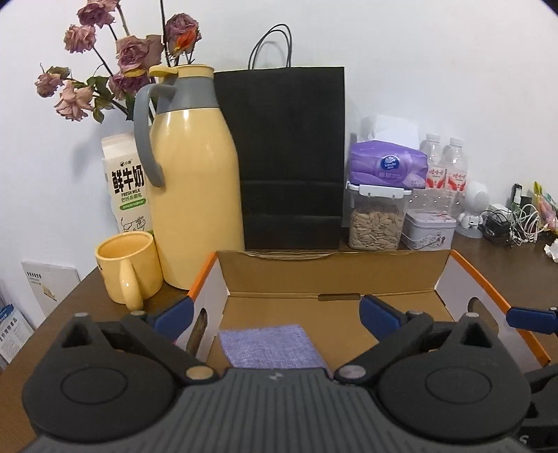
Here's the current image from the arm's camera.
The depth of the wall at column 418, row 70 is 43.5 cm.
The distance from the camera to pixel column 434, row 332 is 8.1 cm.
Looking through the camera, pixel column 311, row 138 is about 41.4 cm away.
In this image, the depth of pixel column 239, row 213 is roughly 38.3 cm.
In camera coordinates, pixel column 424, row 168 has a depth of 37.6 cm.
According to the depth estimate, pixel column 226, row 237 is 35.9 cm from the camera.
